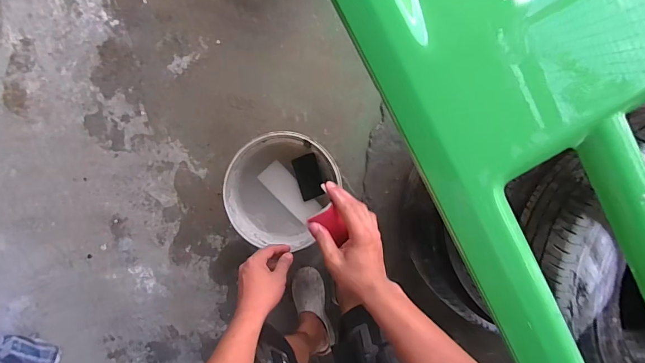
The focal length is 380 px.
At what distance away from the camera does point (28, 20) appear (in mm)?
1186

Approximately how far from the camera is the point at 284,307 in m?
1.221

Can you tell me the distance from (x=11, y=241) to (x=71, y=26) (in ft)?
2.384

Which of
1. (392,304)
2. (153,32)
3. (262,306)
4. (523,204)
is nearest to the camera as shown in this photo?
(392,304)

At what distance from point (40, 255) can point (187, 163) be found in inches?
22.28

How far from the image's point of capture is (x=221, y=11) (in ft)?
3.984

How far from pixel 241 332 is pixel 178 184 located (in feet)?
2.753

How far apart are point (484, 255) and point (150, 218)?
1063mm

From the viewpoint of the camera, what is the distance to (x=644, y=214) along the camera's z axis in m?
0.513

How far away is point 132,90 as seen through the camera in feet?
3.987

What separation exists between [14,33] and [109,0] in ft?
1.058

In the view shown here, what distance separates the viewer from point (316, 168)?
108.2 centimetres

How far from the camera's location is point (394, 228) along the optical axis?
1.272 meters

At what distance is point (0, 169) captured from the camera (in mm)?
1193

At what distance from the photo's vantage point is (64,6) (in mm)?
1188

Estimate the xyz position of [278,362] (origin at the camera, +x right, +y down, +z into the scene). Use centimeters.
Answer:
(-8.2, 33.8, 70.8)

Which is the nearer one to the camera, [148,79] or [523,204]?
[523,204]

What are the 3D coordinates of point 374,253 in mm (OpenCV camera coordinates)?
(68, 96, 508)

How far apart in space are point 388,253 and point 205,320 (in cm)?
65.5

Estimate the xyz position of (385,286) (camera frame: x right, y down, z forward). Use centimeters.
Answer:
(8.4, 14.1, 51.1)

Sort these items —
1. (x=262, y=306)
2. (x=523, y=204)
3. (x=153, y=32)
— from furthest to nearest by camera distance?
(x=153, y=32) > (x=523, y=204) > (x=262, y=306)

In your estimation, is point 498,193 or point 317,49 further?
point 317,49

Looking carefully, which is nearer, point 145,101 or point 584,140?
point 584,140
